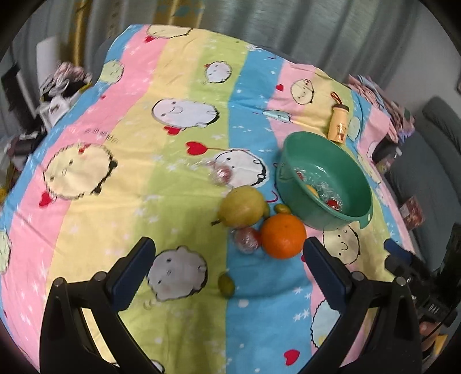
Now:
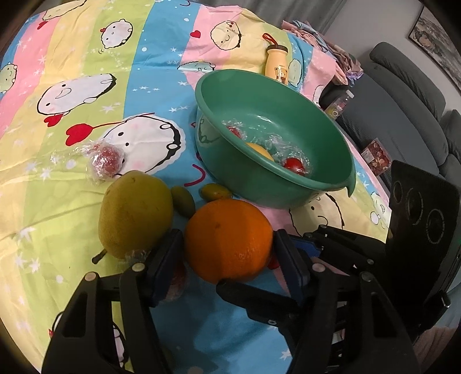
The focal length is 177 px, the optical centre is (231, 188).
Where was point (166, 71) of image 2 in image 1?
[255, 114]
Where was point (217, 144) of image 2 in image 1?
[290, 182]
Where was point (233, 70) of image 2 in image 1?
[306, 131]
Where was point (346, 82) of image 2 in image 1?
[396, 141]
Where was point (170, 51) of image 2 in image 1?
[259, 97]
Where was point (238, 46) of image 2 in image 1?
[310, 102]
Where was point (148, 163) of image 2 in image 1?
[246, 183]
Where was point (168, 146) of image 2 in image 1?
[258, 175]
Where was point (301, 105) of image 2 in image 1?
[348, 163]
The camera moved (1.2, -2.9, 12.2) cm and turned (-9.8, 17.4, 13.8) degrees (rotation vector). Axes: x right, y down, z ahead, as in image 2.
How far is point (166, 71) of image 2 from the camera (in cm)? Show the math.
Same point in image 1: (255, 114)
Lens distortion: too large to triangulate
Depth ≈ 30.9 cm
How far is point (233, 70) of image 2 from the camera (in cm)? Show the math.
Same point in image 1: (306, 131)
Lens distortion: too large to triangulate
Depth ≈ 20.5 cm
